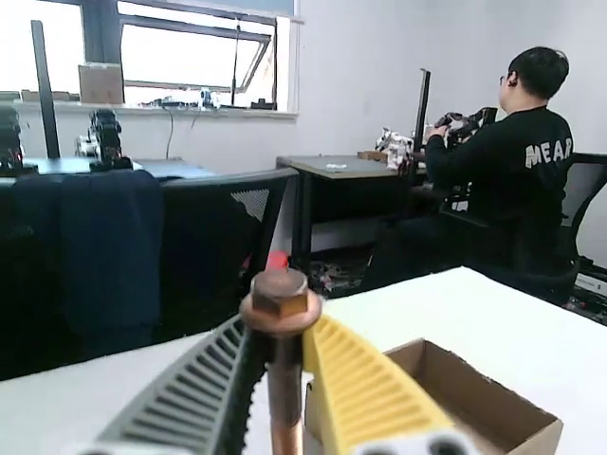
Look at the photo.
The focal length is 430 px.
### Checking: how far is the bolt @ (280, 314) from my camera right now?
About 10.9cm from the camera.

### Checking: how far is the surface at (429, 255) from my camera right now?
About 174.8cm from the camera.

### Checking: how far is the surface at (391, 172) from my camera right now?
About 189.3cm from the camera.

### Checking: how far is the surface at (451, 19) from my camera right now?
About 240.0cm from the camera.

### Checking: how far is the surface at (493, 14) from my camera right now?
About 239.5cm from the camera.

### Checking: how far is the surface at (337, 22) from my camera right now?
About 208.5cm from the camera.

